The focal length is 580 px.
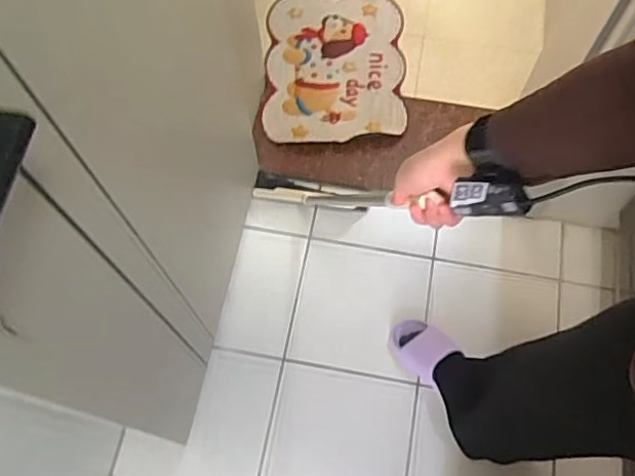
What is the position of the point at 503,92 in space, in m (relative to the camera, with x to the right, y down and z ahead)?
(0.489, -0.382, 1.523)

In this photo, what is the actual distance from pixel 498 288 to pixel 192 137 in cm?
81.1

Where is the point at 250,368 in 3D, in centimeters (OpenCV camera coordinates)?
(-14.9, 29.4, 131.0)

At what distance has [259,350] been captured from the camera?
132.1 cm

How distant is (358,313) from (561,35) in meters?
0.871

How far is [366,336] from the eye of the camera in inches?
52.55

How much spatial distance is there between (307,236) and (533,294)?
0.551m

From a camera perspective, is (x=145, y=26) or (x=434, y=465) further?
(x=145, y=26)

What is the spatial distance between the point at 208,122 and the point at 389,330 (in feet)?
2.261

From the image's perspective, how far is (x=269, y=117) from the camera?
1.517 m

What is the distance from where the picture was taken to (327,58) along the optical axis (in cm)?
160.9

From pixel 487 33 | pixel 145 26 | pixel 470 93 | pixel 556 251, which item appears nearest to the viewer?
pixel 556 251

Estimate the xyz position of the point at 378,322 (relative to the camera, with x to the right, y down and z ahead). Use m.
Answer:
(0.141, 0.196, 1.348)

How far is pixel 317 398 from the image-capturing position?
128.7 centimetres

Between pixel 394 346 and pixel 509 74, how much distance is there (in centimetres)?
78.9

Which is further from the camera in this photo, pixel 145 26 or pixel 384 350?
pixel 145 26

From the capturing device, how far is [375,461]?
125.3 cm

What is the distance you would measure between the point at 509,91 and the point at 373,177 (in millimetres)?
437

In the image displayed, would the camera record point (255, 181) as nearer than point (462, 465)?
No

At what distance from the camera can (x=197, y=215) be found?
4.447ft

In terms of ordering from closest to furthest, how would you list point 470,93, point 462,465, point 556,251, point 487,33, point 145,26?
point 462,465 < point 556,251 < point 470,93 < point 487,33 < point 145,26

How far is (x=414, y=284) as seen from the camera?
137.0cm

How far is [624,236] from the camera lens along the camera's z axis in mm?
1344
